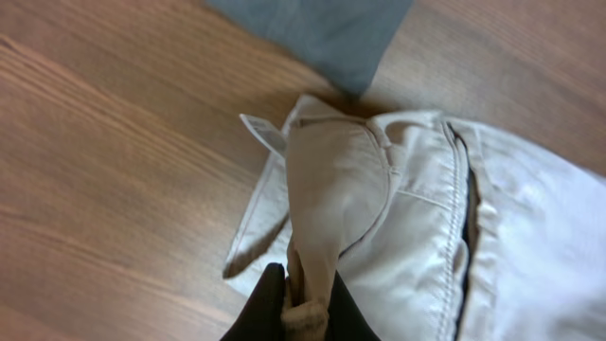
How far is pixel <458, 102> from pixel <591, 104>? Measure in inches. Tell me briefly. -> Somewhere around 4.8 inches.
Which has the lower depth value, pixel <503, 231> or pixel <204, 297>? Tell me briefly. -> Pixel <503, 231>.
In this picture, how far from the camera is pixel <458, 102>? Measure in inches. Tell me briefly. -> Maybe 11.2 inches.
